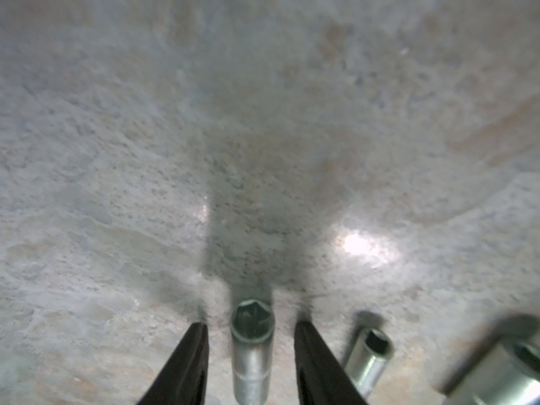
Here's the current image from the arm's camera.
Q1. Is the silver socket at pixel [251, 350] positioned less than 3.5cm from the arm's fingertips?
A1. Yes

